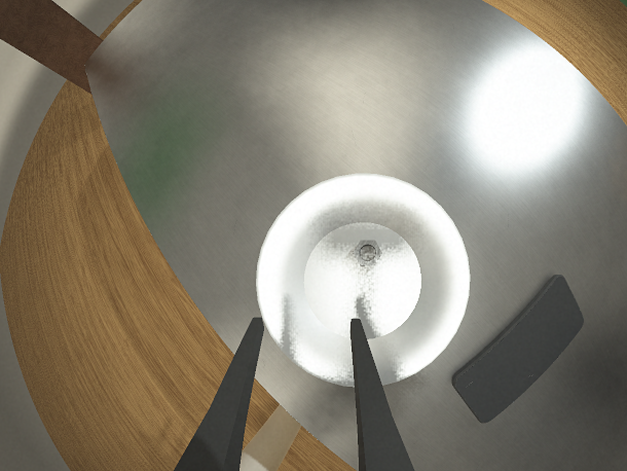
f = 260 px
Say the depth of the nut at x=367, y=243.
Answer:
approx. 19.3 centimeters
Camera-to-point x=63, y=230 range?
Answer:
approx. 131.2 centimeters
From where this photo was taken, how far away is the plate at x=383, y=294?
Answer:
approx. 19.4 centimeters
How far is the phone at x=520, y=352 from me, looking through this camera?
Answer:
approx. 15.5 centimeters
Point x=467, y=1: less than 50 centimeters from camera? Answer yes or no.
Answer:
yes
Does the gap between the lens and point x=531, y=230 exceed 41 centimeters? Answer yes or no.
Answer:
no
